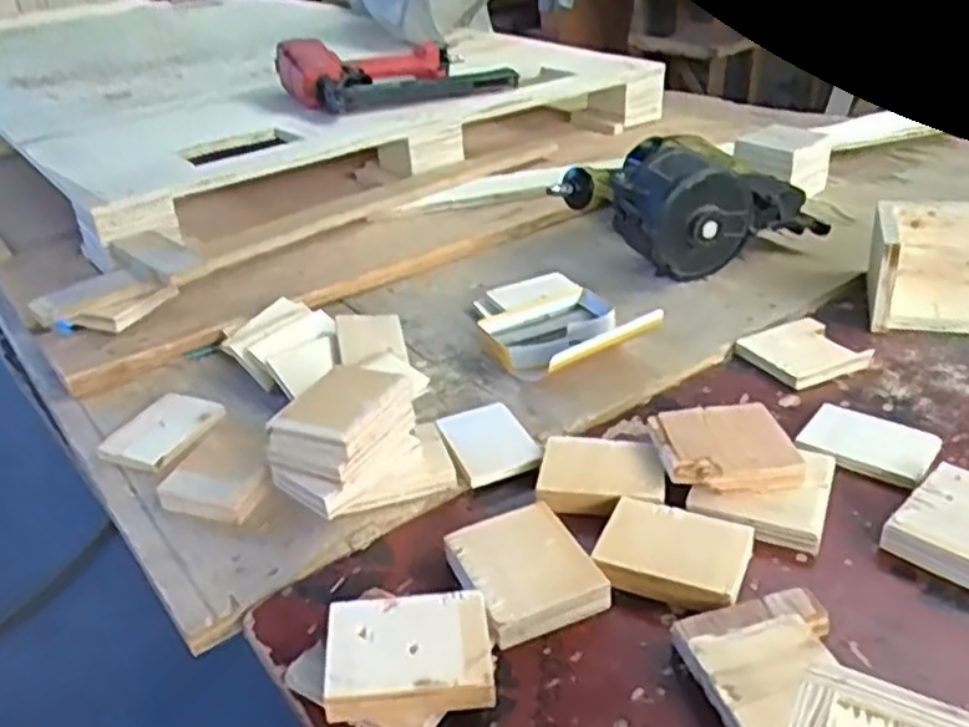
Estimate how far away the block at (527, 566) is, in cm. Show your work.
Edge pixels: (462, 587), (578, 543)
True span ≈ 8.2 cm
Apparent span = sqrt((578 - 462)^2 + (587 - 543)^2) = 124 px
Focal length ≈ 840 px
Depth = focal length * true span / apparent span = 840 * 8.2 / 124 = 55.5 cm
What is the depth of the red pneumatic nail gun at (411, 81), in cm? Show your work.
Edge pixels: (276, 74), (518, 81)
True span ≈ 38.1 cm
Apparent span = sqrt((518 - 276)^2 + (81 - 74)^2) = 242 px
Depth = focal length * true span / apparent span = 840 * 38.1 / 242 = 132.2 cm
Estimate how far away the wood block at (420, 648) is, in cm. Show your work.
Edge pixels: (325, 658), (494, 658)
True span ≈ 9.5 cm
Apparent span = 494 - 325 = 169 px
Depth = focal length * true span / apparent span = 840 * 9.5 / 169 = 47.2 cm
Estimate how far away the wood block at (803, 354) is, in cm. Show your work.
Edge pixels: (734, 347), (873, 354)
True span ≈ 12.7 cm
Apparent span = sqrt((873 - 734)^2 + (354 - 347)^2) = 139 px
Depth = focal length * true span / apparent span = 840 * 12.7 / 139 = 76.7 cm
